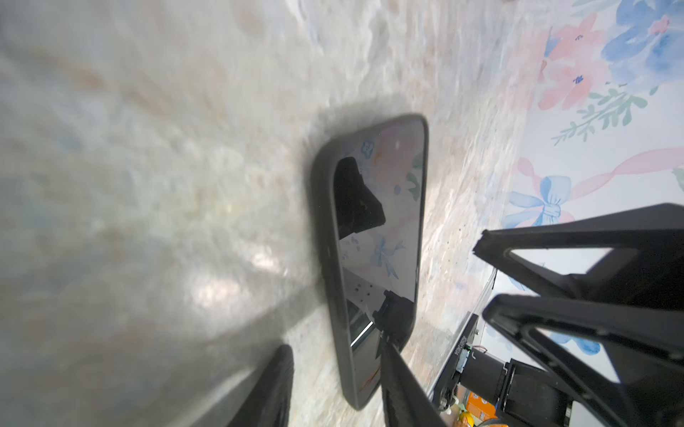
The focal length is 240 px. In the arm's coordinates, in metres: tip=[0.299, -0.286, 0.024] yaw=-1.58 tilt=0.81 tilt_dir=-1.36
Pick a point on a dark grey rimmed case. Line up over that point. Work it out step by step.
Dark grey rimmed case: at (328, 258)
Spot straight below the gripper: (307, 335)
Offset right in the picture ≈ 0.007 m
Offset up in the picture ≈ 0.034 m
Picture right, in the arm's axes = (cos(yaw), sin(yaw)) = (cos(-1.58), sin(-1.58)) = (-0.009, -1.000)
Picture up, in the arm's axes = (-sin(yaw), cos(yaw)) = (1.000, -0.009)
Move = offset right · picture right + offset up · picture up = 0.007 · (-0.009, -1.000) + 0.034 · (1.000, -0.009) = (0.034, -0.007) m
Goal = tip + move = (0.299, -0.286) + (0.034, -0.007) = (0.333, -0.293) m
Length of the move = √(0.034² + (-0.007)²) = 0.035 m
Lined up already (within 0.02 m)? 0.035 ≥ 0.02, so no
